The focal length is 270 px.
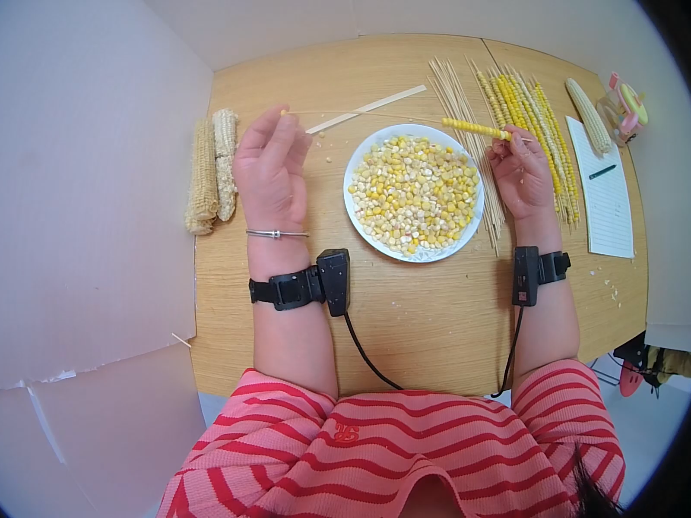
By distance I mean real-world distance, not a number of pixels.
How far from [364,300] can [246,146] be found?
0.233 m

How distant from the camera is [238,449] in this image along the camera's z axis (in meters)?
0.152

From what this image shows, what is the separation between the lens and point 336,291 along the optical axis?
0.919 ft

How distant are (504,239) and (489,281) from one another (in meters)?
0.062

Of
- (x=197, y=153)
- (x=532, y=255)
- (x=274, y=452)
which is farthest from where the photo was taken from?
(x=197, y=153)

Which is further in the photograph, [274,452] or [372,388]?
[372,388]

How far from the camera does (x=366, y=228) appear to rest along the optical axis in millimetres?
318

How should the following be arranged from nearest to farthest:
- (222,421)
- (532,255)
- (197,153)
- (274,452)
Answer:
(274,452)
(222,421)
(532,255)
(197,153)

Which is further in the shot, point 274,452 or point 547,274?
point 547,274

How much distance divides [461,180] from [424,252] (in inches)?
4.13

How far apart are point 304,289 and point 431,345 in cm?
19.0

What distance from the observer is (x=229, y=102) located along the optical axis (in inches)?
15.35

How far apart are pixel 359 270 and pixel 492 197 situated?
0.712 feet

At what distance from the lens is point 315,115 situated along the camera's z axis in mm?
372

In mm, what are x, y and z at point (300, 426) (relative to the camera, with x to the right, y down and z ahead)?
(-36, 154, 206)

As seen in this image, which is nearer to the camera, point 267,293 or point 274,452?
point 274,452

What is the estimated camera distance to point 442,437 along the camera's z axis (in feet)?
0.719

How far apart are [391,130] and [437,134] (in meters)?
0.063

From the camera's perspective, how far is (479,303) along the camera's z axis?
12.93 inches

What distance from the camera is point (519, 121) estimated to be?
0.315m

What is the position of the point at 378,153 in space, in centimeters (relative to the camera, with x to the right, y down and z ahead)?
(4.6, -13.7, 32.8)

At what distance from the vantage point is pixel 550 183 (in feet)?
0.804

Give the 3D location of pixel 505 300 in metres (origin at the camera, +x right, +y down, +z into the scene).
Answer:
(0.227, 0.060, 0.323)
